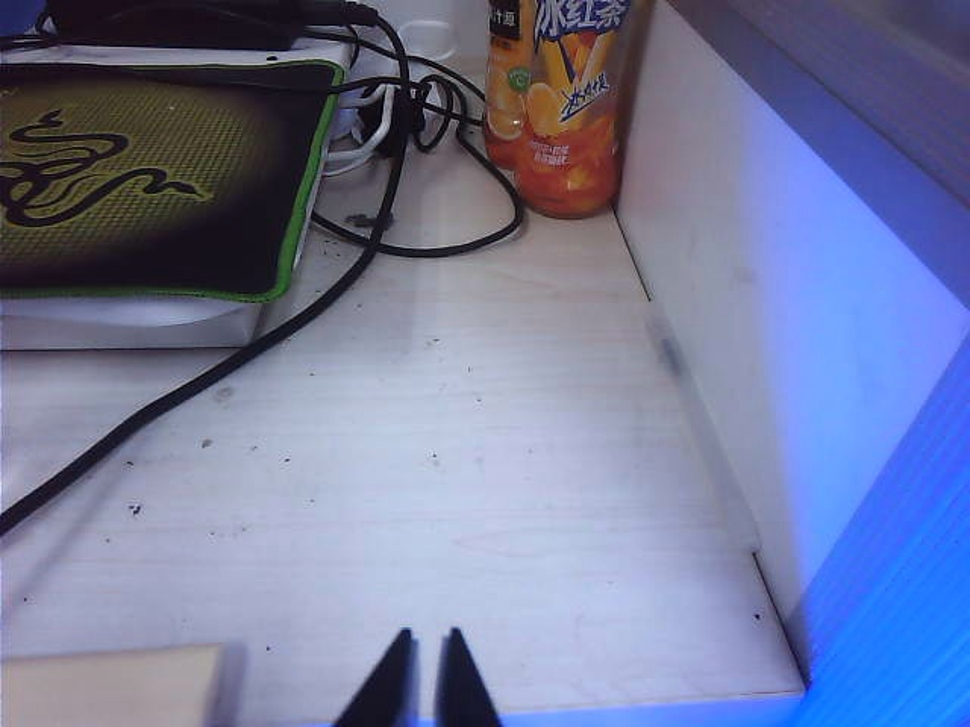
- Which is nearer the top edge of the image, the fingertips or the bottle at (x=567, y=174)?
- The bottle at (x=567, y=174).
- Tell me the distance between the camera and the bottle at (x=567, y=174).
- 0.424 m.
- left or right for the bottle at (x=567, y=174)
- Right.
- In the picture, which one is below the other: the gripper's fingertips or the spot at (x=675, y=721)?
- The spot at (x=675, y=721).
